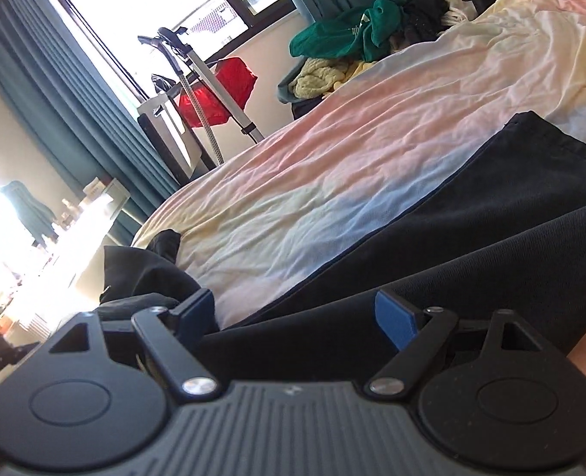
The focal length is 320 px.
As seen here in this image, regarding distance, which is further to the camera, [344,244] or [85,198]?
[85,198]

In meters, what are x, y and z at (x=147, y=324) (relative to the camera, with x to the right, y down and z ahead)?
(-0.040, 0.024, 0.080)

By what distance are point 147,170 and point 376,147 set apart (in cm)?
176.2

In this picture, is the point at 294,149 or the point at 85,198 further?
the point at 85,198

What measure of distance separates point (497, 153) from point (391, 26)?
1112 mm

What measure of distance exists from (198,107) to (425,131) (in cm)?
103.3

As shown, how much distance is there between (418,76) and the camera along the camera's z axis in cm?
50.7

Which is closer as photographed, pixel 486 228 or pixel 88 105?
pixel 486 228

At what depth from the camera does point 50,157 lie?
67.50 inches

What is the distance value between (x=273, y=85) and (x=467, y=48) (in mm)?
1402

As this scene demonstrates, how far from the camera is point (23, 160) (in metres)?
1.513

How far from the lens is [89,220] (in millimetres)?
1503

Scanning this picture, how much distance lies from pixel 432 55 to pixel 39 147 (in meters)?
2.361

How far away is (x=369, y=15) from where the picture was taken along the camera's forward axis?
1.093 m

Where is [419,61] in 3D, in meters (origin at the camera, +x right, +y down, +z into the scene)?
(0.249, -0.343, 0.525)

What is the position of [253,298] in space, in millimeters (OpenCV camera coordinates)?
(-48, 74, 386)

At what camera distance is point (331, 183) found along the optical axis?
465 mm

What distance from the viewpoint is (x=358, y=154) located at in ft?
1.571

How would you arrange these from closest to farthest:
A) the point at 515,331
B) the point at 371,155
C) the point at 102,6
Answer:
the point at 515,331 < the point at 371,155 < the point at 102,6

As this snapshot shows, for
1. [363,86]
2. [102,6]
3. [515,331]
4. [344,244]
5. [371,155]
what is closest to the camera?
[515,331]

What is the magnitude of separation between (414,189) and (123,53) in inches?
84.23

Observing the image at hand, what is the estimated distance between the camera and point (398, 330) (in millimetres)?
101

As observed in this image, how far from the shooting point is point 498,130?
331mm
